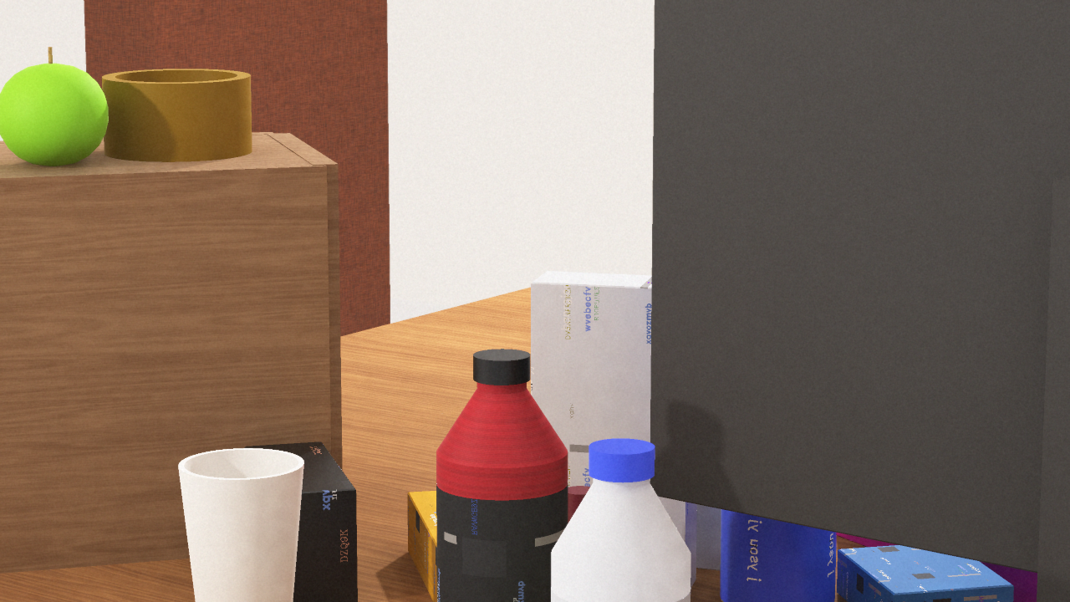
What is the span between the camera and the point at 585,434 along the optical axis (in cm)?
145.8

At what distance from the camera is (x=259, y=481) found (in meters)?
1.321

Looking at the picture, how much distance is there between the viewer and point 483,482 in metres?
1.292

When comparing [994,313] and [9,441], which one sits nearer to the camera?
[994,313]

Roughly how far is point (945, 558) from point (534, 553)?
27.9 cm

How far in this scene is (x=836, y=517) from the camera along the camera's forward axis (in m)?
1.317

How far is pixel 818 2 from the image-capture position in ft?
4.190

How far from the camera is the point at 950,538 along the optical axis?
4.185 ft

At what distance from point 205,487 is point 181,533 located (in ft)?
0.737

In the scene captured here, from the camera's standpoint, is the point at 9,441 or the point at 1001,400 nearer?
the point at 1001,400

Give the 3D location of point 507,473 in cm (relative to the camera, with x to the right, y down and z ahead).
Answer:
(-1.4, 8.8, 129.0)

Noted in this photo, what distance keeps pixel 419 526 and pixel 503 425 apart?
8.82 inches

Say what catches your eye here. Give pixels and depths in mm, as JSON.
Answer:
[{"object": "bottle", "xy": [499, 490], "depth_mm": 1291}]

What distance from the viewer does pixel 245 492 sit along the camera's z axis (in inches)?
51.98

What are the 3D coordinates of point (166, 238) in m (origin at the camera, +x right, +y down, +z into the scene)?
(-0.220, -0.037, 1.504)

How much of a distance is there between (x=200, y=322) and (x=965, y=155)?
507 mm

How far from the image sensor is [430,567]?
57.65 inches

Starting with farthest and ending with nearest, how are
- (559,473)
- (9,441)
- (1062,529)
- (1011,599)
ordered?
(9,441), (1011,599), (559,473), (1062,529)
